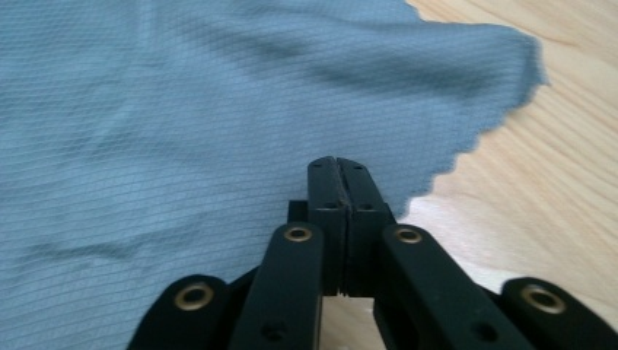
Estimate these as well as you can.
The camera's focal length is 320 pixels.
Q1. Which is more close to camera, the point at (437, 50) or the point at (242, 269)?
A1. The point at (242, 269)

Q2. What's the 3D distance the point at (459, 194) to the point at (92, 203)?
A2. 12.9 cm

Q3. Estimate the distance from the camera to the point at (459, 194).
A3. 11.6 cm

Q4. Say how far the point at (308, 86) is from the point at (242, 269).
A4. 7.2 cm

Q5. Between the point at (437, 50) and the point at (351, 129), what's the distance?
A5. 4.8 cm

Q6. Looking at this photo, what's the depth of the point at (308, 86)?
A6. 12.5 cm

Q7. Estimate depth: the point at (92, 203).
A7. 10.6 cm

